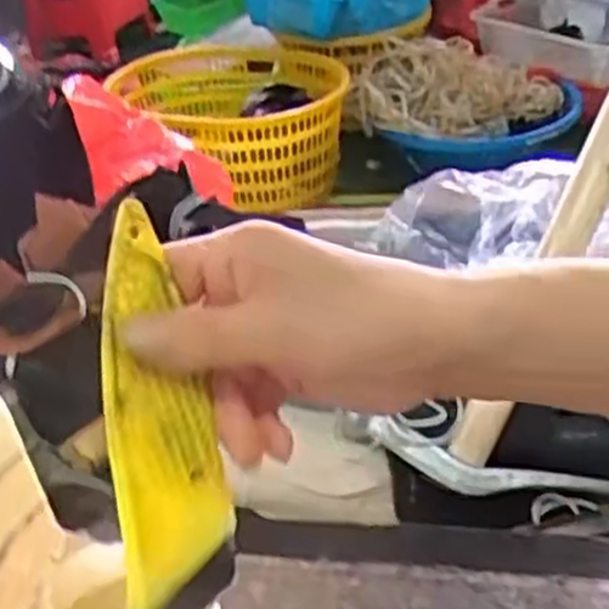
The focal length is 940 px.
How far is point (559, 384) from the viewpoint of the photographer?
0.332 meters

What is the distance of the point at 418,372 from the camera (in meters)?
0.312

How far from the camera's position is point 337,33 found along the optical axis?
111.13 inches

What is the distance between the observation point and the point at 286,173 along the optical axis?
8.002ft

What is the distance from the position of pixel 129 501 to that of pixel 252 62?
2702mm

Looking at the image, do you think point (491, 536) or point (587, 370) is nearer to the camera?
point (587, 370)

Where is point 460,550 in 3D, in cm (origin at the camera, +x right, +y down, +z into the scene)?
(7.3, 11.5, 43.6)

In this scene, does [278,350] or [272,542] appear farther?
[272,542]

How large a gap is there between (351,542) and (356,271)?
18.9 cm

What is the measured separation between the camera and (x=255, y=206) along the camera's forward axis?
2454 mm

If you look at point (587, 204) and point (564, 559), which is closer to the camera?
point (564, 559)

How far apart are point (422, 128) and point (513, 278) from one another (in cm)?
217.9

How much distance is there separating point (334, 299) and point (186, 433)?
6.6cm

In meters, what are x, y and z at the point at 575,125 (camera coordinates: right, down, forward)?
(0.697, -0.457, 2.466)

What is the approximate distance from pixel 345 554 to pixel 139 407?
17.8 centimetres

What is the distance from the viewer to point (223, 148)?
2319 mm

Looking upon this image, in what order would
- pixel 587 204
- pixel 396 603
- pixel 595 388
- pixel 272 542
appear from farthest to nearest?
pixel 587 204 → pixel 272 542 → pixel 396 603 → pixel 595 388

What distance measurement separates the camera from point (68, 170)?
0.569 m

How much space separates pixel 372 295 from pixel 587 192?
25.7 centimetres

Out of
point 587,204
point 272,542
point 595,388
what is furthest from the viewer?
point 587,204

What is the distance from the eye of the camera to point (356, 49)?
273.8 centimetres

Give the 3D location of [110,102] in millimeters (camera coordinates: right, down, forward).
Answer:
(-229, -236, 1119)

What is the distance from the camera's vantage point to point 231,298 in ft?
1.014
